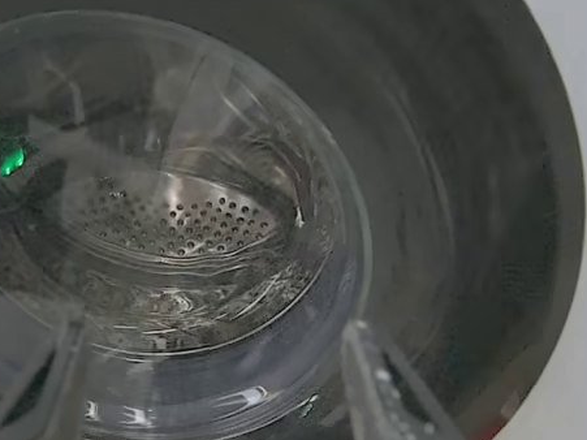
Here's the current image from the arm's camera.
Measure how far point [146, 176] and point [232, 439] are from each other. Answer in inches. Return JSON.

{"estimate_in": 7.7}

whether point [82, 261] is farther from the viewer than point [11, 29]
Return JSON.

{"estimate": true}

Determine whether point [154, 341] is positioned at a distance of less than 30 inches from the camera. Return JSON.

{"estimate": true}

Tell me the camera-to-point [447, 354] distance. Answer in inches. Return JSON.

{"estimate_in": 14.9}

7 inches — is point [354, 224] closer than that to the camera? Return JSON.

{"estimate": false}

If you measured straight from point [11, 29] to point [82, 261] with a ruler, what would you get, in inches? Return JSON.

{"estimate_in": 6.6}

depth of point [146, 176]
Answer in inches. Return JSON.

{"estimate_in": 15.8}

